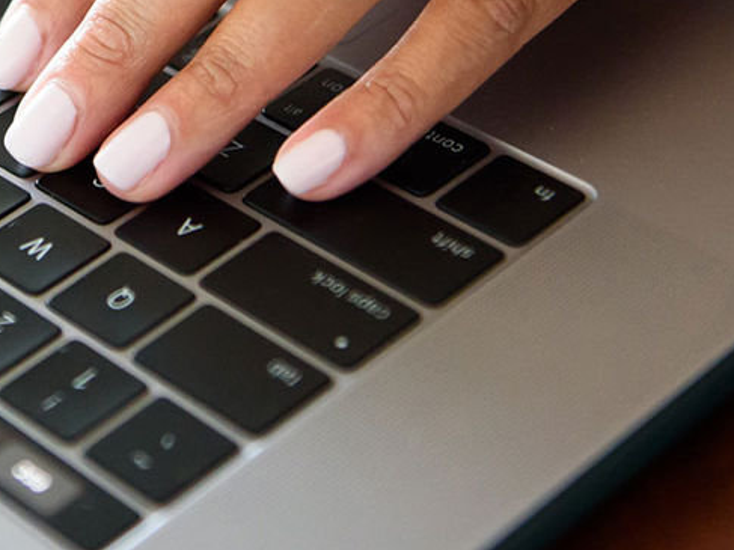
What's the depth of the spot at pixel (406, 378) in this frame?
A: 40 cm
B: 63 cm
Answer: A: 40 cm
What distance separates the keyboard key at (385, 238) from the camera?
A: 42 cm
B: 20 cm
Answer: A: 42 cm
In this picture, how far from the camera is the spot at pixel (674, 371)?
A: 81 cm
B: 19 cm
C: 39 cm
D: 9 cm
Answer: C: 39 cm
Find the depth of the spot at pixel (193, 278).
A: 42 cm
B: 60 cm
C: 86 cm
Answer: A: 42 cm
